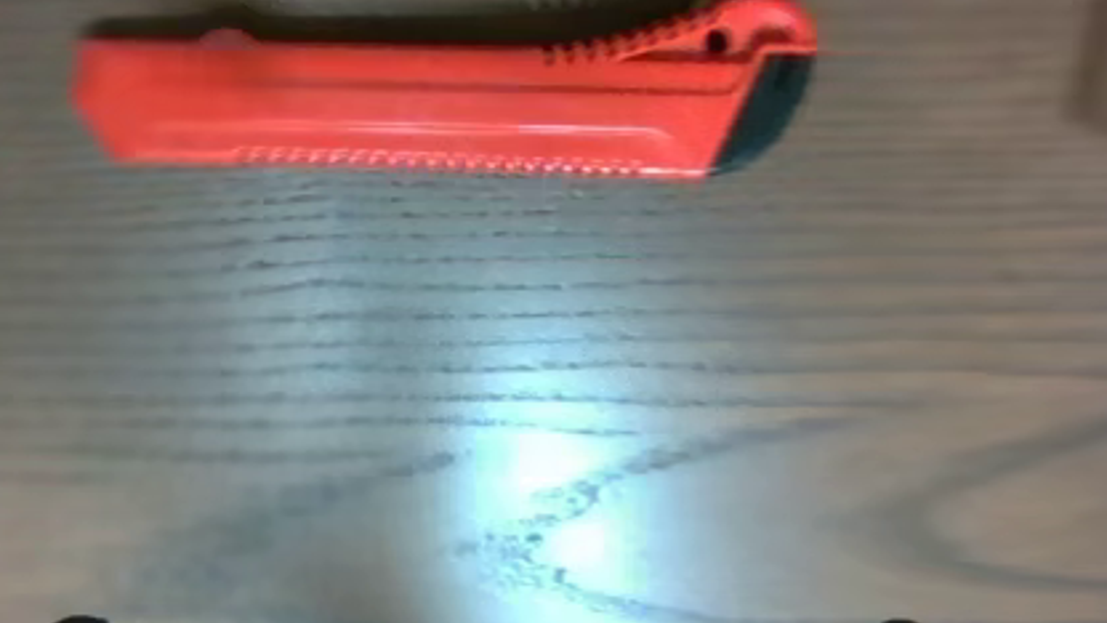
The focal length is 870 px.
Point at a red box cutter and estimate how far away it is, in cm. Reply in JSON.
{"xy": [663, 102], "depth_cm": 17.4}
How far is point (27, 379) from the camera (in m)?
0.204
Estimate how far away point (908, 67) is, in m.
0.191
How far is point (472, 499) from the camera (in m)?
0.231
